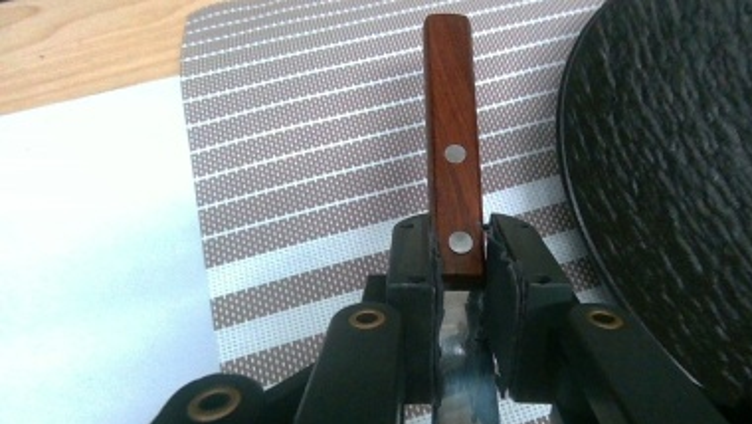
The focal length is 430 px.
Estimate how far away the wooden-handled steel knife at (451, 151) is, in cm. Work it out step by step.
True size ≈ 1.2 cm
Edge pixels: (427, 152), (477, 150)
Apparent size = sqrt((477 - 427)^2 + (152 - 150)^2) = 50 px
Depth = focal length * true size / apparent size = 430 * 1.2 / 50 = 10.3 cm
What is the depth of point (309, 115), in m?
0.177
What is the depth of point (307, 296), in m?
0.150
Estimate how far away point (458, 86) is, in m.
0.117
